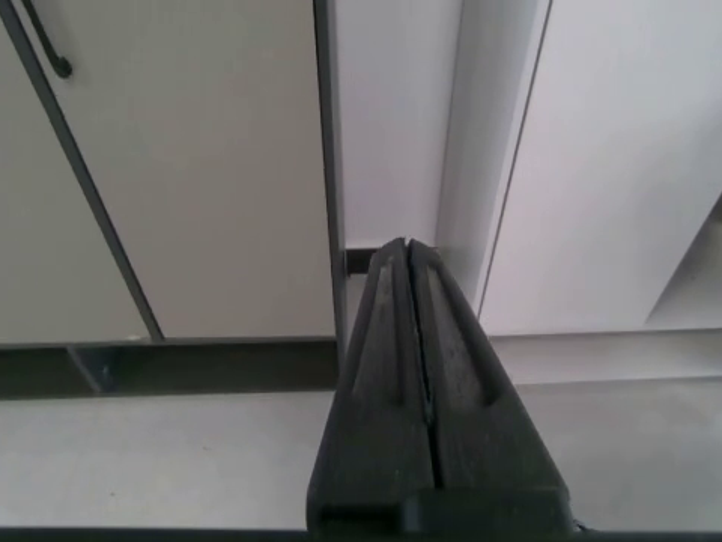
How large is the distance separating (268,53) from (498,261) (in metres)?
0.34

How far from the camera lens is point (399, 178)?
0.81m

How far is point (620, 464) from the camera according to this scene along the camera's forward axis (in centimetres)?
67.2

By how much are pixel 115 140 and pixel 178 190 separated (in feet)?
0.24

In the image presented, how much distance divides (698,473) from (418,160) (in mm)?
607

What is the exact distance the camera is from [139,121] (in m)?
0.46

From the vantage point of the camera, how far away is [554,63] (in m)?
0.43

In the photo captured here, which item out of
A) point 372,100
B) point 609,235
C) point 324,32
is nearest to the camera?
point 324,32

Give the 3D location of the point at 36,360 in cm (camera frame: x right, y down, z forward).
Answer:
(-50.4, 14.0, 75.8)

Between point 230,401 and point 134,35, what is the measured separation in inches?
20.30

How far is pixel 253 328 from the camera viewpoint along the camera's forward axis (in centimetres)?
65.0

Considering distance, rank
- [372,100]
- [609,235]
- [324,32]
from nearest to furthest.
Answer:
[324,32] → [609,235] → [372,100]

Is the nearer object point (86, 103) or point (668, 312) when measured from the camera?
point (86, 103)

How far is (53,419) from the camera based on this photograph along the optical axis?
0.72 metres

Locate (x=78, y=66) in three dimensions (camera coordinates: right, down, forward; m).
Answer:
(-0.245, -0.177, 0.426)

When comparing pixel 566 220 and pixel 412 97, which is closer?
pixel 566 220

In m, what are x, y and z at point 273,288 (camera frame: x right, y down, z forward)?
(-0.107, 0.022, 0.602)

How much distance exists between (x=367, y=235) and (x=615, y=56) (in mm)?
520

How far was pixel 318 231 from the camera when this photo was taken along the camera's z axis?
0.55 m

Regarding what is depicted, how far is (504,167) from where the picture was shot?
50.0 cm

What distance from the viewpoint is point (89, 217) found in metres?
0.52

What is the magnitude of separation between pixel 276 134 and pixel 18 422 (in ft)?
1.98
